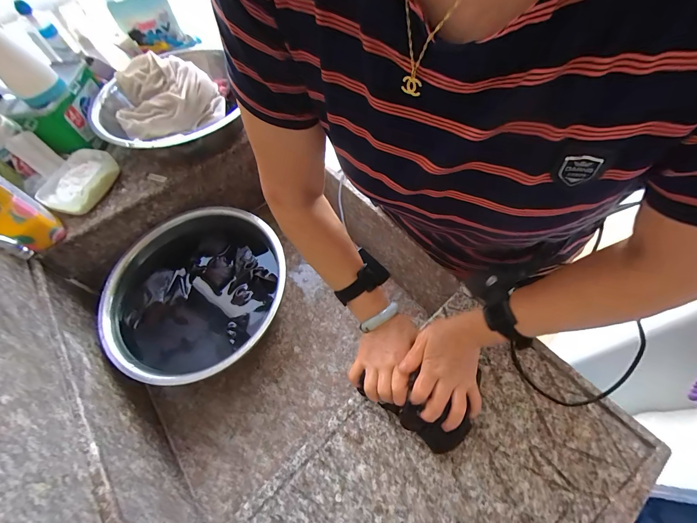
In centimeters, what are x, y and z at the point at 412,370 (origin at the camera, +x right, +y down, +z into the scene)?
(8.8, 14.9, 41.4)

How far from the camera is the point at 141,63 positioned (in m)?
0.61

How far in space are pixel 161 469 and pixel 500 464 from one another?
1.759 ft

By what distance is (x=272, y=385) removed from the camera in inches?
24.58

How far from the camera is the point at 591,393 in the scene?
407 millimetres

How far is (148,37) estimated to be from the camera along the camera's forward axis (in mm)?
788

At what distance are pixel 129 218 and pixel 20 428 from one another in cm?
42.7

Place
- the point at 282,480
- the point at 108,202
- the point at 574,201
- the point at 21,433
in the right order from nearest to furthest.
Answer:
1. the point at 574,201
2. the point at 21,433
3. the point at 282,480
4. the point at 108,202

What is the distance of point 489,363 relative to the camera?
0.45 meters

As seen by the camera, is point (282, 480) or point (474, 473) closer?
point (474, 473)

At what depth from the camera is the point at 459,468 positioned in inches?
16.22

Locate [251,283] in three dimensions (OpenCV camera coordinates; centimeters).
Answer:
(-20.3, 4.6, 63.1)

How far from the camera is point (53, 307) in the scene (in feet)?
1.73

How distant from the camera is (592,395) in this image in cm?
40.6

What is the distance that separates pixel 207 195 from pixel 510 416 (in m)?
0.77

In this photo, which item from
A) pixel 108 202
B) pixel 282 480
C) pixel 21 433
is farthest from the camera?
pixel 108 202

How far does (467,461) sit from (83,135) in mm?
955

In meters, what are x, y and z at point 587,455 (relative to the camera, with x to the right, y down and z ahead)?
(0.306, 0.249, 0.388)

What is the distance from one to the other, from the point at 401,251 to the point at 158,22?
0.87m

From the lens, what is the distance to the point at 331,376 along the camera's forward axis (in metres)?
0.63

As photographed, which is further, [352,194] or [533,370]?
[352,194]

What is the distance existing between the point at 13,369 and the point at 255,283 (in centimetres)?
34.7
